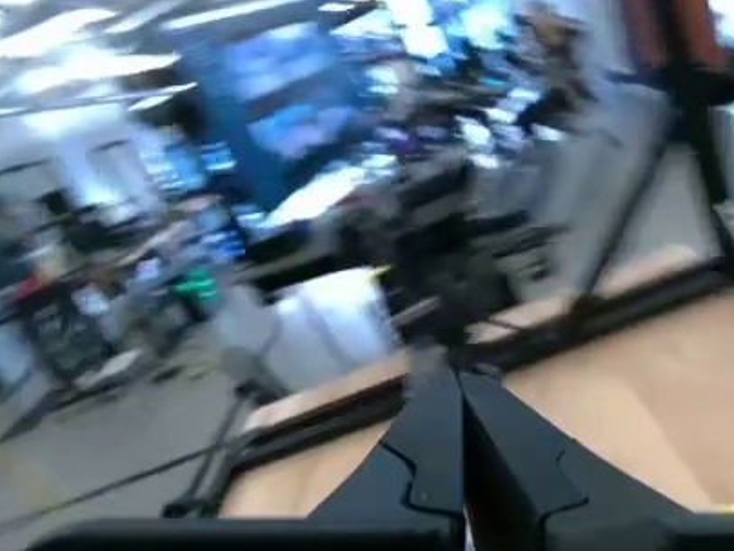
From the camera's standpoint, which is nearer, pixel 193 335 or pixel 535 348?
pixel 535 348

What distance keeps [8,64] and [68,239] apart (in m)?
1.607

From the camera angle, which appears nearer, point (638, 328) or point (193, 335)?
point (638, 328)

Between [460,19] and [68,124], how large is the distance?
3.448 meters

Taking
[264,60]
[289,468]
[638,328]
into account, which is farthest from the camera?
[264,60]

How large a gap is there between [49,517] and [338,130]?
2721mm

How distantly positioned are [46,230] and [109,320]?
0.854 m

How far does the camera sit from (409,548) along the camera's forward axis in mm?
35

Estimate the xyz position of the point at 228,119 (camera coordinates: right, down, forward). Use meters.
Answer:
(-0.290, -0.328, 1.256)

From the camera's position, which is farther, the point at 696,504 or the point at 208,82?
the point at 208,82

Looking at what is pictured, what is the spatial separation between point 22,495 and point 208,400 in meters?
1.209

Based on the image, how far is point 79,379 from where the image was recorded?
4.555 m

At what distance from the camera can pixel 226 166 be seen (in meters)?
1.266

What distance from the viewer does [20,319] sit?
4449 mm

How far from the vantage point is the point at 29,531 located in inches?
118.32

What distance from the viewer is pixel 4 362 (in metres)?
4.886

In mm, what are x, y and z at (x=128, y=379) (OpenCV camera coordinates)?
(-1827, 796, 4589)

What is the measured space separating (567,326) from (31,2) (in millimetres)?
5684

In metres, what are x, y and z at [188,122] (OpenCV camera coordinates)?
(-0.375, -0.321, 1.261)

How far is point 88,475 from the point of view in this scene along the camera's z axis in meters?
3.349

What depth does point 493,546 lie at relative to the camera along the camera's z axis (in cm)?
8.0

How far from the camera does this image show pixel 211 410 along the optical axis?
340.0 centimetres

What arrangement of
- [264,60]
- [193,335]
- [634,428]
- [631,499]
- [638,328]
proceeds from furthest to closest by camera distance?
[193,335], [264,60], [638,328], [634,428], [631,499]
